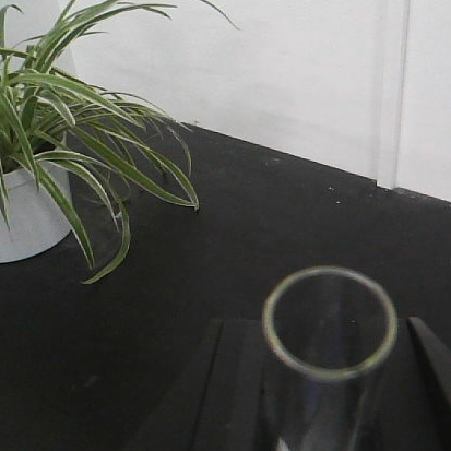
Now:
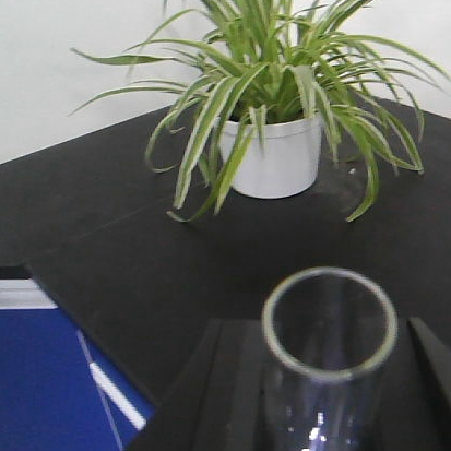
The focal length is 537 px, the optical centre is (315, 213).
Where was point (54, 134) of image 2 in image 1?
out of view
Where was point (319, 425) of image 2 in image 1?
moved
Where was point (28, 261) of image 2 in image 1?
out of view
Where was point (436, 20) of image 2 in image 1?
[208, 38]
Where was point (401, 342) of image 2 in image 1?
on the gripper
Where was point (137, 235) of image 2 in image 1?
out of view
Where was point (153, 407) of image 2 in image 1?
out of view
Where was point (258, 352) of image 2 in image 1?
on the gripper
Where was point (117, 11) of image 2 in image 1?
out of view
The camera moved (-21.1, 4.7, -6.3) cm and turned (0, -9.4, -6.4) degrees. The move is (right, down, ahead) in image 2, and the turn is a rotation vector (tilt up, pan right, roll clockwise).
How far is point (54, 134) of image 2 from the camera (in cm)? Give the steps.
In image 1: out of view, so can't triangulate
Depth ~ 94.1 cm
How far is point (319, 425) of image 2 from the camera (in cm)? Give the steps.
In image 1: it moved, so can't triangulate
Depth ~ 8.8 cm
